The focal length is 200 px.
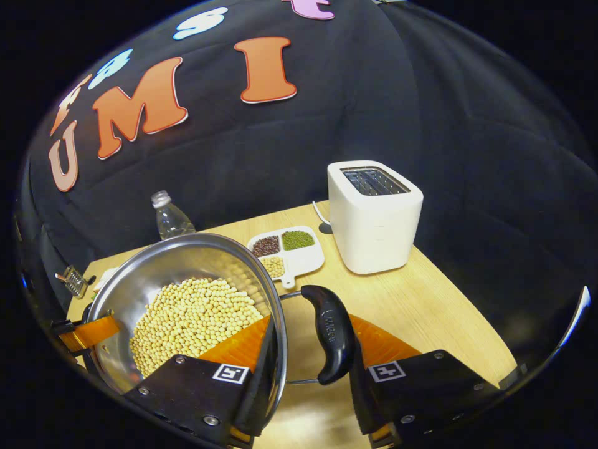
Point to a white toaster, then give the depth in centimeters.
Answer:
[373,218], 24.5 centimeters

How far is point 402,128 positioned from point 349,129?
18.8 centimetres

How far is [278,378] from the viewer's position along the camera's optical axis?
7.6 cm

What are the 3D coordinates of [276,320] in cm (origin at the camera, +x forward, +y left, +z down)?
(11.1, 1.4, 6.8)

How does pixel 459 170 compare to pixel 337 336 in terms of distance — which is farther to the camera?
pixel 459 170

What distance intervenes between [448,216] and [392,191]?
0.478 meters

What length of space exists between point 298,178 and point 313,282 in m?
0.381

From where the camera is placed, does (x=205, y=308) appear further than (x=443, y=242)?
No

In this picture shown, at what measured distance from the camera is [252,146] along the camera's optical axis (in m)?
0.508

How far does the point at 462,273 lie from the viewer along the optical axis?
53.1cm

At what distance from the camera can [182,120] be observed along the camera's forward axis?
0.401 m

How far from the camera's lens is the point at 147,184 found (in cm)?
45.5

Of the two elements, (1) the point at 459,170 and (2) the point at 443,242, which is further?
(2) the point at 443,242

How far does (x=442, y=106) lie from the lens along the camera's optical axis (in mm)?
404

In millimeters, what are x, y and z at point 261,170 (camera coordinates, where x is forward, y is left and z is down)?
(552, 108, -177)

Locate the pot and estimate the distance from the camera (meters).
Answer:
(174, 265), 0.202 meters

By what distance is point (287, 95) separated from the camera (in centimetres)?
44.9

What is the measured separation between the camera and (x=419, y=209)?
24.2 cm

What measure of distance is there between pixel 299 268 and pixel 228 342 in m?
0.256
